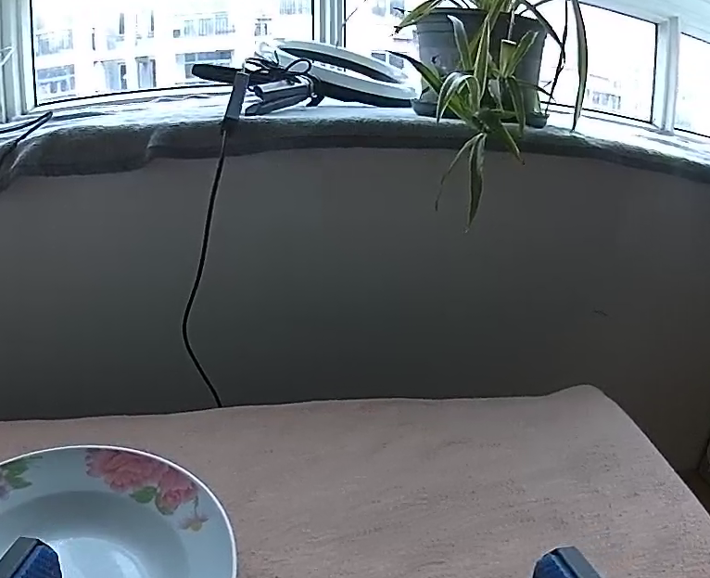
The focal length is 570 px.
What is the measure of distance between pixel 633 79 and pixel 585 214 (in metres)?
1.05

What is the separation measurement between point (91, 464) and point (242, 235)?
0.26 metres

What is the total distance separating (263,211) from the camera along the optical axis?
19.25 inches

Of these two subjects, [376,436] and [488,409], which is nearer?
[376,436]

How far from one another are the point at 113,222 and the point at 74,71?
907 millimetres

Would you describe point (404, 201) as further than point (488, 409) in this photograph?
Yes

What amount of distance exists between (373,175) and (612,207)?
255 mm

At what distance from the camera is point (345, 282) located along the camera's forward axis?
522 mm

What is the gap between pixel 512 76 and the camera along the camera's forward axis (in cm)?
40.7

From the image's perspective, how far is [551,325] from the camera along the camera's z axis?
22.95 inches

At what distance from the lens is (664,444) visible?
0.69 metres

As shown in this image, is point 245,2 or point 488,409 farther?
point 245,2

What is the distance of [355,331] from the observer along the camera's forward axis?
540 millimetres

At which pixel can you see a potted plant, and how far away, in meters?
(482, 50), 0.394 meters

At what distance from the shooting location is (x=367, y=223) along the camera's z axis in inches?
20.07

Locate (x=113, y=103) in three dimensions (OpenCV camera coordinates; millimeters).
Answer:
(-505, -421, 1121)

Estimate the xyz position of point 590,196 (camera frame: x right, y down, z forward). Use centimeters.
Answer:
(23.8, -10.0, 54.2)

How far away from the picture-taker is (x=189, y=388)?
0.52 meters
